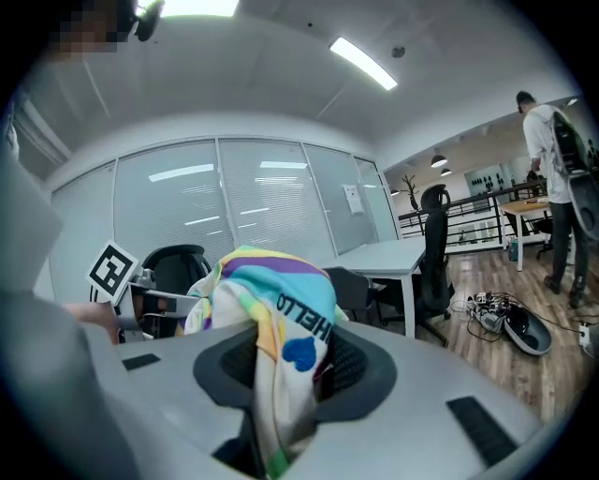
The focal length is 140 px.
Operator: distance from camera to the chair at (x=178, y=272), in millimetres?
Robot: 353 mm
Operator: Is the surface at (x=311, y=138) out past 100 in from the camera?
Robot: no
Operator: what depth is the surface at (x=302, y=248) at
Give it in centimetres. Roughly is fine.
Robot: 149 cm
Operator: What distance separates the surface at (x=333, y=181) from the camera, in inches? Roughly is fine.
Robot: 73 in
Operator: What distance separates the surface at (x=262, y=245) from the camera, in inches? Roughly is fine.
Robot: 51 in
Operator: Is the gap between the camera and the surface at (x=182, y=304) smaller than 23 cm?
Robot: yes
